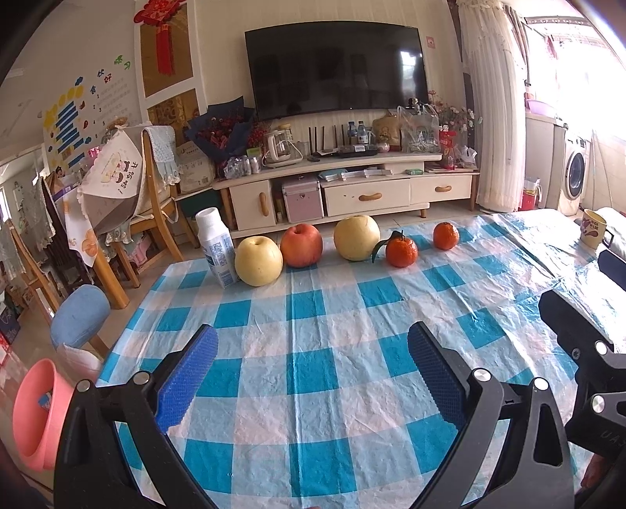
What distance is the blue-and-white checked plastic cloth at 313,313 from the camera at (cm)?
It's roughly 32.7 cm from the lens.
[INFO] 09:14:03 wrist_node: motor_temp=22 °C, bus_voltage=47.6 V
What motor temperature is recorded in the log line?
22 °C
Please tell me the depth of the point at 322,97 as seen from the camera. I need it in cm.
The point at 322,97 sits about 131.0 cm away.
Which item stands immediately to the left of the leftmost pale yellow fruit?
A white bottle
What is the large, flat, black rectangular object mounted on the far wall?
It is a television.
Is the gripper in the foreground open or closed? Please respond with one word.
Open
